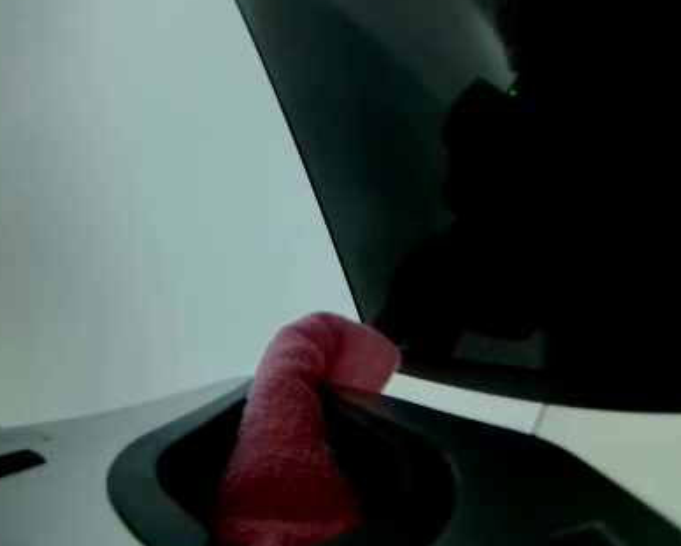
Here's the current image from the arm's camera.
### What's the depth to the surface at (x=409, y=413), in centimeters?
About 7.3 cm

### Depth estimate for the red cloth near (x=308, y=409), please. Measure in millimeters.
About 83 mm

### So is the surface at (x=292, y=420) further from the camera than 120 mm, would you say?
No

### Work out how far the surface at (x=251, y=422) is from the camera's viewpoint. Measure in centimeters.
About 7.5 cm

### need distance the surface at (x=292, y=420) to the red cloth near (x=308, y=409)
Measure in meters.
About 0.007 m

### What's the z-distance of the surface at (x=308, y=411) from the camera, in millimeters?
About 82 mm

